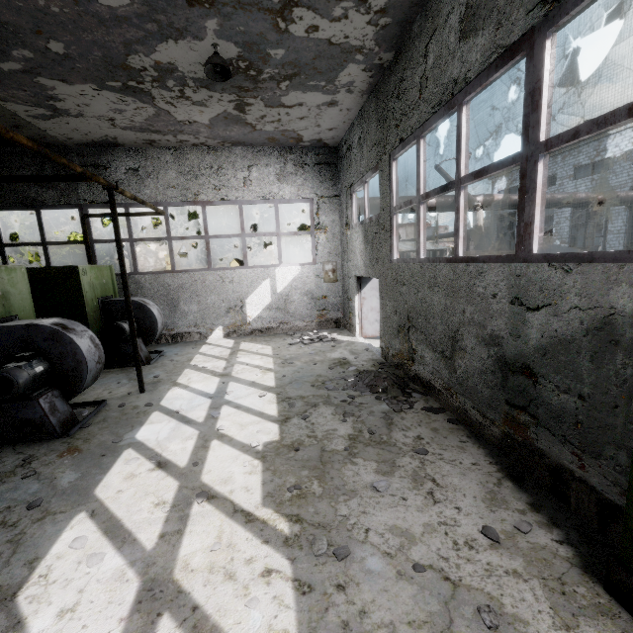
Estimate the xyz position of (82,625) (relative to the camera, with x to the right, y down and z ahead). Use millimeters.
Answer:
(-1869, 2470, 2529)

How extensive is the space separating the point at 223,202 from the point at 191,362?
19.5 feet

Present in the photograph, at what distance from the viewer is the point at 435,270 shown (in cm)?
567

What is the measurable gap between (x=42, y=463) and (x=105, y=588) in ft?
9.72

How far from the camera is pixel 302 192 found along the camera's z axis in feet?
39.0

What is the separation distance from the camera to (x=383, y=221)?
792 cm

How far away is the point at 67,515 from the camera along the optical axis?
12.1 feet

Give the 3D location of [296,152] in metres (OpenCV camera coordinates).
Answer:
(-0.75, -6.02, 11.63)

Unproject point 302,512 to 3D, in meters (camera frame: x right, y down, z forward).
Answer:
(-0.16, 2.20, 3.54)

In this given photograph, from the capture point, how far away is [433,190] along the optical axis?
18.4 ft

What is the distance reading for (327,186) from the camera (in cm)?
1200

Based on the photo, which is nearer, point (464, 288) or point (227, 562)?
point (227, 562)

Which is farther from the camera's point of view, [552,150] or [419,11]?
[419,11]

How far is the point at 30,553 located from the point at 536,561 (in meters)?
4.91

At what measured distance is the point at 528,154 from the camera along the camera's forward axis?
11.8 ft

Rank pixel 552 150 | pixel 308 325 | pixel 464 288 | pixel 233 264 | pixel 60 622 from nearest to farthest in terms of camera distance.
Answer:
pixel 60 622
pixel 552 150
pixel 464 288
pixel 308 325
pixel 233 264

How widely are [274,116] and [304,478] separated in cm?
935

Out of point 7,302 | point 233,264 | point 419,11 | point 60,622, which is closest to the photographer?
point 60,622

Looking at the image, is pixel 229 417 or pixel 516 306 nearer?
pixel 516 306

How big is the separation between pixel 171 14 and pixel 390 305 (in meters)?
6.89

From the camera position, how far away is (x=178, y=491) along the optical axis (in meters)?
4.00

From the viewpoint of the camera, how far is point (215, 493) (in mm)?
3926

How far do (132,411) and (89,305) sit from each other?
14.0 ft
